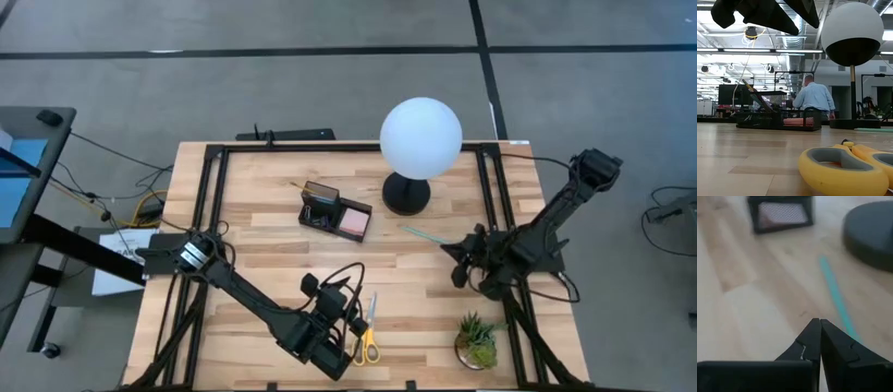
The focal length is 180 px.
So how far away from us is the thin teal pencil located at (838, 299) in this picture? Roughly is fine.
Roughly 18 cm.
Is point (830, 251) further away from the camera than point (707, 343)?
Yes.
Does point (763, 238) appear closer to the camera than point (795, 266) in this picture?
No.
